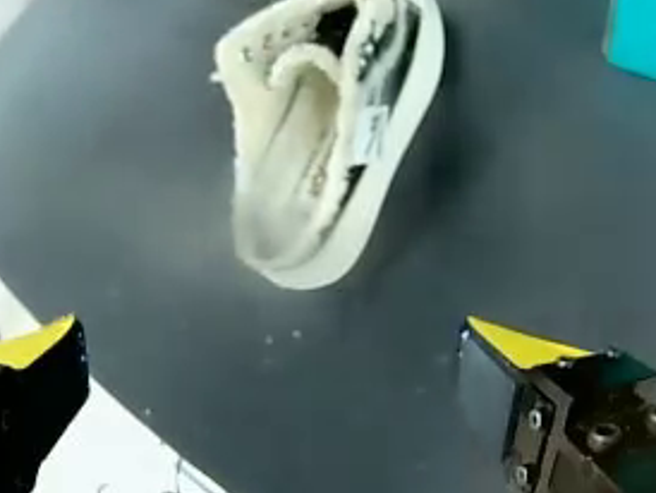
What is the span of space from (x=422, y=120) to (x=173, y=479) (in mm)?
951

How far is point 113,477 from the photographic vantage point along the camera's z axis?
3.375ft

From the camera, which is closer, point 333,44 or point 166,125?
point 333,44

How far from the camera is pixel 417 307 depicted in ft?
0.974

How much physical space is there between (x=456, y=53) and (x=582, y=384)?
13.06 inches

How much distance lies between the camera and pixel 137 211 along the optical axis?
0.385m

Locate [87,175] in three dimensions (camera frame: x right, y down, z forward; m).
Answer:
(-0.217, -0.059, 0.419)

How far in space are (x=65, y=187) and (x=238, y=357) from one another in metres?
0.246

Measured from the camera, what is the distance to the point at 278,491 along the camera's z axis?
0.277m

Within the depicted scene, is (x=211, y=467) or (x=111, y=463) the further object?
(x=111, y=463)

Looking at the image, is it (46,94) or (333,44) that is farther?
(46,94)

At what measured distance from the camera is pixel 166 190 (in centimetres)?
38.5

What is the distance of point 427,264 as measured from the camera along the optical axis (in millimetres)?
305

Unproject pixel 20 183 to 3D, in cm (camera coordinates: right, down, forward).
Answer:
(-31.4, -5.5, 44.9)

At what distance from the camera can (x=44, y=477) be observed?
1.094 m

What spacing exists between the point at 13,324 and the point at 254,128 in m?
1.407

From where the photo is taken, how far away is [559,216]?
28.9 cm

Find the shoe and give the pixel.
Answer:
[326, 96]
